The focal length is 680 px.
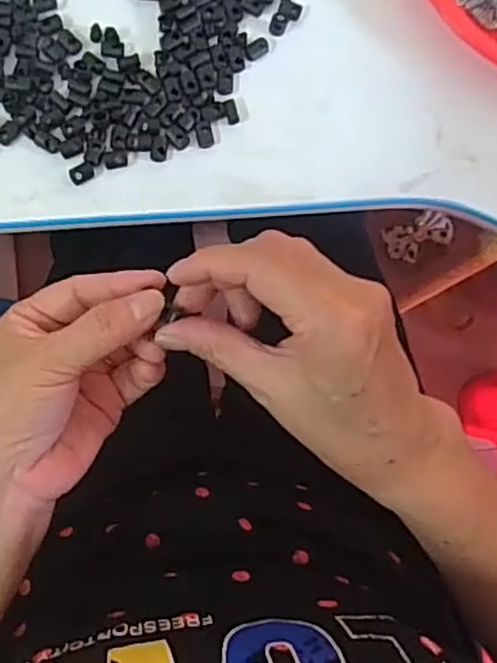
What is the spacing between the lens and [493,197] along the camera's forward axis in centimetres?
46.5

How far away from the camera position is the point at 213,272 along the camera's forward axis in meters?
0.274

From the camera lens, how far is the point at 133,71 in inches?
16.90

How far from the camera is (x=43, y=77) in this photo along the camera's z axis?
1.373 feet

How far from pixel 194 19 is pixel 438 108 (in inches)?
6.64

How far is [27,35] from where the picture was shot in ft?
1.382

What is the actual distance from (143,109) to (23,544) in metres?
0.272

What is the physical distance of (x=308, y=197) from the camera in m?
0.435

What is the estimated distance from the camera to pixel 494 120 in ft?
1.520

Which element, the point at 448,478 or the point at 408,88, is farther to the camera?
the point at 408,88

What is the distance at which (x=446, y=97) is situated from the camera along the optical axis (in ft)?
1.495

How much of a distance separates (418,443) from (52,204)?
10.37 inches

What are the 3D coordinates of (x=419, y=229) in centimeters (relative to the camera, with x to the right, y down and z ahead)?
(26.1, -15.7, 108.0)

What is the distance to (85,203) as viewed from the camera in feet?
1.373

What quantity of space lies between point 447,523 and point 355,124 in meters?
0.260

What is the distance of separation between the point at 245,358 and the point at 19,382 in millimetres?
98

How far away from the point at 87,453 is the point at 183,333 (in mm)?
78

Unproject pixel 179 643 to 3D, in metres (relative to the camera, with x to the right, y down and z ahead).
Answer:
(-0.029, 0.126, 0.269)

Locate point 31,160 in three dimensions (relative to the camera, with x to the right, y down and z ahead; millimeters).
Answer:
(-138, -107, 417)

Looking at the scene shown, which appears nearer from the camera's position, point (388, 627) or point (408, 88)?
point (388, 627)
